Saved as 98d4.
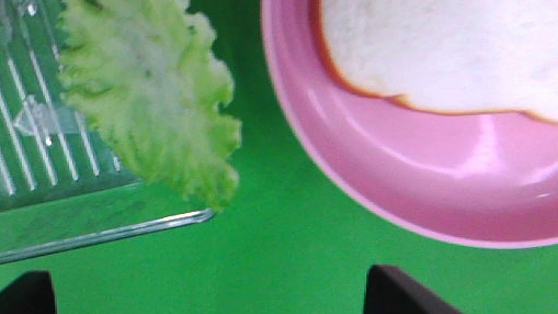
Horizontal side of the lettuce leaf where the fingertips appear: right
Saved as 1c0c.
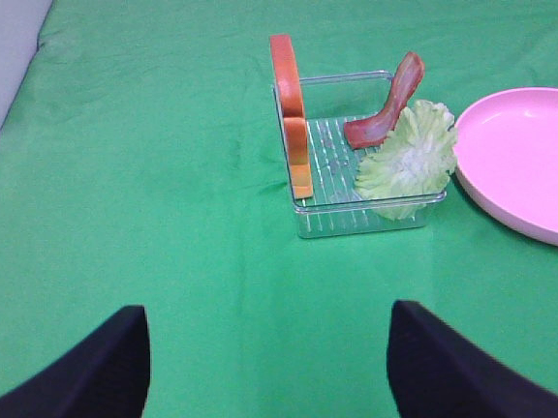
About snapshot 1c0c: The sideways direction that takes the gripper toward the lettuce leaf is right.
